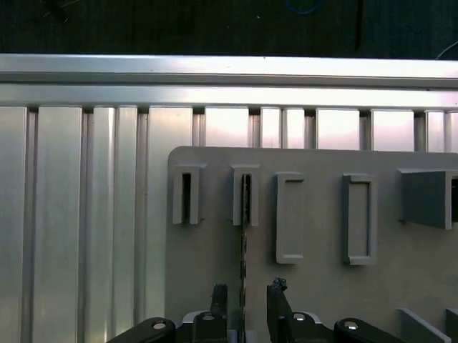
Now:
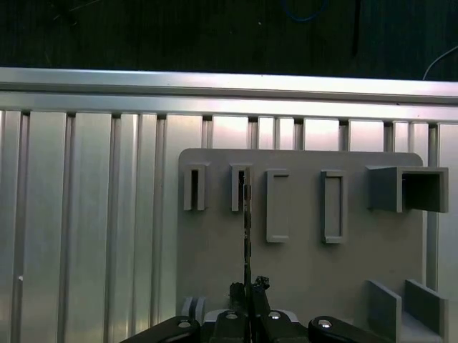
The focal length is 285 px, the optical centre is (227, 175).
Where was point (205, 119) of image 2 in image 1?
[195, 112]
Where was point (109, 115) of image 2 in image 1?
[79, 109]
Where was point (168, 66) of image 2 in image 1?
hidden
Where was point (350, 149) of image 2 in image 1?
[374, 147]
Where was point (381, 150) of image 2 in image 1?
[412, 147]
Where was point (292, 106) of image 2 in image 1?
[302, 94]
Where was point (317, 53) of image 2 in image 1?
[319, 47]
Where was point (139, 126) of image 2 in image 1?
[116, 122]
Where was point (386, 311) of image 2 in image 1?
out of view
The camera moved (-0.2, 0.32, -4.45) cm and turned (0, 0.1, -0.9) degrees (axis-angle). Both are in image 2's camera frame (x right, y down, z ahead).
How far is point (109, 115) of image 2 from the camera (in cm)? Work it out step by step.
Match in image 1: (79, 109)
Lens distortion: small
With the camera's turn undone = (79, 109) rotated by (0, -0.1, 0.9) degrees = (79, 107)
Disparity in x = 79 − 109 = -30 px
Pixels from centre = 79 − 227 = -148 px
Depth = (focal length × move right − pixels from centre × move ahead) ÷ disparity = (285 × (-0.2) − (-148) × (-4.45)) ÷ (-30) = (-57 − 658.6) ÷ (-30) = -715.6 ÷ (-30) = 23.9 cm
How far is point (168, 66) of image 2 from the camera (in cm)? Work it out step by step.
Match in image 1: hidden, so can't triangulate
Depth ≈ 107.1 cm
